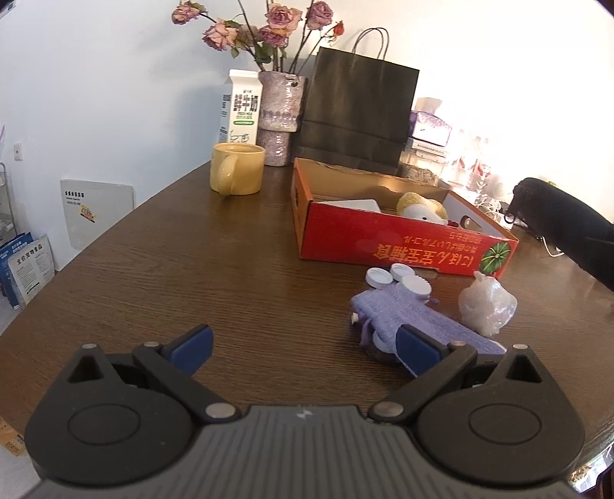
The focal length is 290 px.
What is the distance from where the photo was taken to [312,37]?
60.6 cm

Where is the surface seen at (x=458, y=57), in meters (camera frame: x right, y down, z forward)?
(0.447, -0.578, 0.591)

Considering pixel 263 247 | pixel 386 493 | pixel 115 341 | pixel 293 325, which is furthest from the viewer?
pixel 263 247

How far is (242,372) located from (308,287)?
0.403 feet

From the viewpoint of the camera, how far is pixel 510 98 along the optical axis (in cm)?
62.4

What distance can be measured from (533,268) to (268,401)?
587mm

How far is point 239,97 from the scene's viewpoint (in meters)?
0.56

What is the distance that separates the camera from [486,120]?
0.68 metres

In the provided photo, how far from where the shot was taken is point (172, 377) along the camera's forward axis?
0.07m

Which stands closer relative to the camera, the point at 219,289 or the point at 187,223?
the point at 219,289

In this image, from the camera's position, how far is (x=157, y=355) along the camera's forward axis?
0.08 m

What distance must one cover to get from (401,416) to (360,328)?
0.647 ft

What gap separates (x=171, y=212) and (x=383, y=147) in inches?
20.17

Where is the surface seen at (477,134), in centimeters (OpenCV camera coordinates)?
(52.1, -36.7, 69.1)

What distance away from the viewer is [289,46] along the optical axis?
0.61 metres

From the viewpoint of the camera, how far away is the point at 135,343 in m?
0.19

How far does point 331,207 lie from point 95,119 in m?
1.00

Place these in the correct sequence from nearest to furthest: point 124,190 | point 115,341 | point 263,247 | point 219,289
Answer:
1. point 115,341
2. point 219,289
3. point 263,247
4. point 124,190

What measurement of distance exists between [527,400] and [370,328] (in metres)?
0.18

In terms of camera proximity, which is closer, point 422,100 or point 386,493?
point 386,493

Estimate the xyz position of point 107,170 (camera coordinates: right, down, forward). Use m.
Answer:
(-0.722, -0.312, 0.831)

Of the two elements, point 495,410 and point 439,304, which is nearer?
point 495,410

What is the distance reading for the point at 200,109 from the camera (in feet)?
2.40
